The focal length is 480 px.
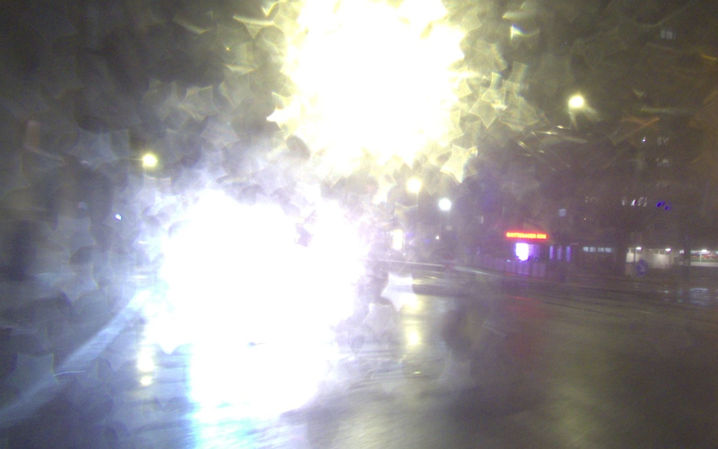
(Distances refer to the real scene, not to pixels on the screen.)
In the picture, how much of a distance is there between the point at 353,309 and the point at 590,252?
58.5m

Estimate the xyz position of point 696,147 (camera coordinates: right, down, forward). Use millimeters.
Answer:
(30994, -6769, 46399)

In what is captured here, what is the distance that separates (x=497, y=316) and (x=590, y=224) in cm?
5721

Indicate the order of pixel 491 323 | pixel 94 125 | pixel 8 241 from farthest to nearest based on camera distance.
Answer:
pixel 94 125, pixel 491 323, pixel 8 241

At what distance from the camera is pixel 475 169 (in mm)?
67196

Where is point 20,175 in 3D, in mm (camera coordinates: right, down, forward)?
(-6666, -920, 9177)

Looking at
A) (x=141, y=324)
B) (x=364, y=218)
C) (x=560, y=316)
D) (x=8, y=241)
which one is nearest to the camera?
(x=8, y=241)

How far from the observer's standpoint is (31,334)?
691 centimetres

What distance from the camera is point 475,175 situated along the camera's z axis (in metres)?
67.2

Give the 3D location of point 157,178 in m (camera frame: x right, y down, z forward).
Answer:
(-16.11, -3.53, 37.92)

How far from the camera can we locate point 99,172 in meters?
18.0

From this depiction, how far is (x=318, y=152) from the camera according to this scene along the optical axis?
74.6 meters

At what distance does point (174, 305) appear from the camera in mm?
11418

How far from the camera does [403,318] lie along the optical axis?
9.98 meters

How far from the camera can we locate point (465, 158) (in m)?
69.8

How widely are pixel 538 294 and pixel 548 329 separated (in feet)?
22.2

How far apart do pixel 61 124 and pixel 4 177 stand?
3929 millimetres

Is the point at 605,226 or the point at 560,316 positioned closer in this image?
the point at 560,316

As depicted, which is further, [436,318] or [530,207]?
[530,207]

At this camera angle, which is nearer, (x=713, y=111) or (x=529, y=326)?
(x=529, y=326)

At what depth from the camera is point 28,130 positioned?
31.1ft

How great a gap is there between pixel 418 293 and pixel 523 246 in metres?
52.6

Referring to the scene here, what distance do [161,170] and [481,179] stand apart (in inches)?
1691
